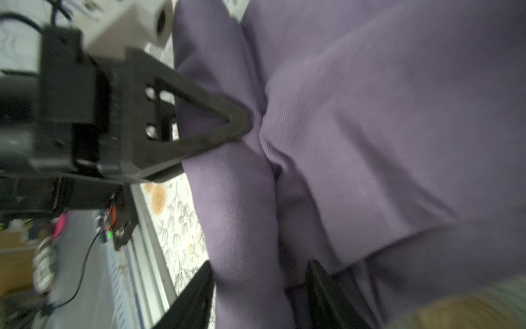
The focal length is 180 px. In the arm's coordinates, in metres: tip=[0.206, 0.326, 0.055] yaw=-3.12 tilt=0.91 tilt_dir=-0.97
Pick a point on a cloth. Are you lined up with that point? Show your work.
Cloth: pixel (371, 177)
Spot straight below the gripper: (261, 269)
Gap right in the image ≈ 0.052 m
Gap up in the image ≈ 0.043 m
Image right, in the arm's axes = (cos(yaw), sin(yaw)) = (cos(-3.12), sin(-3.12)) = (-1.000, -0.022)
Image up, in the arm's axes = (-sin(yaw), cos(yaw)) = (0.022, -1.000)
Move = gap right × image right + gap up × image up = 0.052 × (-1.000, -0.022) + 0.043 × (0.022, -1.000) = (-0.051, -0.044) m
Goal = tip + move = (0.206, 0.326) + (-0.051, -0.044) = (0.155, 0.282) m
Distance to move = √((-0.051)² + (-0.044)²) = 0.067 m
Lined up (within 0.02 m)? 0.067 ≥ 0.02, so no
